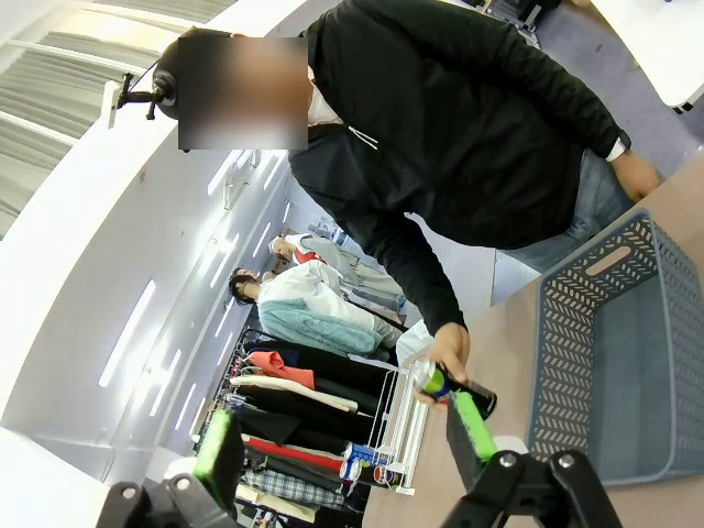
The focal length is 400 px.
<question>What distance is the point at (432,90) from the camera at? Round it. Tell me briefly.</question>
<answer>Somewhere near 55 cm.</answer>
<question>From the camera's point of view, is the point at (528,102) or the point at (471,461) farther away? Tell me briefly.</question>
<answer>the point at (528,102)</answer>
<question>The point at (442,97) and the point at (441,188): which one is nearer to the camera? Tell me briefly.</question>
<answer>That's the point at (442,97).</answer>
